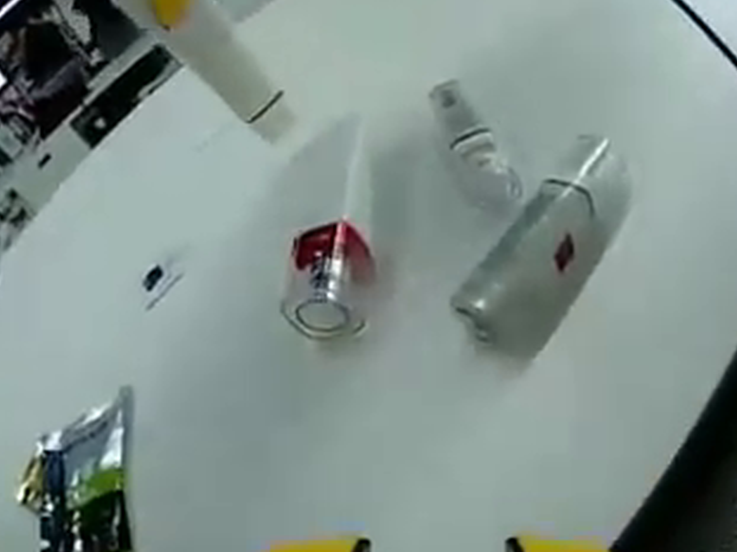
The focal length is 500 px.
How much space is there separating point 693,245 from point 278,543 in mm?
242

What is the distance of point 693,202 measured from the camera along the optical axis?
21.6 cm

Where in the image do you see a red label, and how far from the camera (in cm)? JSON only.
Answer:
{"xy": [562, 249], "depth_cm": 21.4}

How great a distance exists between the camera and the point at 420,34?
50.1cm

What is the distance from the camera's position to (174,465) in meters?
0.27

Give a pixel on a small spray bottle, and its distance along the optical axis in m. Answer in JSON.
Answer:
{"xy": [472, 143], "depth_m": 0.277}

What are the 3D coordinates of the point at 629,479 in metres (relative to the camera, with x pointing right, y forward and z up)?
(0.095, 0.155, -0.075)

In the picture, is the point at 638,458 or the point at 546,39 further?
the point at 546,39

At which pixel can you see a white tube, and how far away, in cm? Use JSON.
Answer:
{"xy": [221, 53], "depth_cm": 33.9}

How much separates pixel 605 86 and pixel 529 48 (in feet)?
0.34

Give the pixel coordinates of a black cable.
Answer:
(714, 39)

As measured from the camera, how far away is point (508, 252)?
0.21 metres

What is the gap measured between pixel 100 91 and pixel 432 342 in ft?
8.09

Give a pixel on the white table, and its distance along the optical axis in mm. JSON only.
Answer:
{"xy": [612, 31], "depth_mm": 351}

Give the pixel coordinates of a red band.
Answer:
[318, 252]

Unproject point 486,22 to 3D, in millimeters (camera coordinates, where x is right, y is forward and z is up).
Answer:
(113, 455, 261)

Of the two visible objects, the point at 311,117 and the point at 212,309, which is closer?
the point at 212,309

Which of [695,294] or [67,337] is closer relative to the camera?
[695,294]

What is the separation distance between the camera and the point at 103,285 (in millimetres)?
472

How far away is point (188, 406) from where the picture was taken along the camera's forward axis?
0.962 ft

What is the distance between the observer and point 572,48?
356mm

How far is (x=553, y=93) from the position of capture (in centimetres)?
32.5

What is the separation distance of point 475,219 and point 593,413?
13.5 centimetres
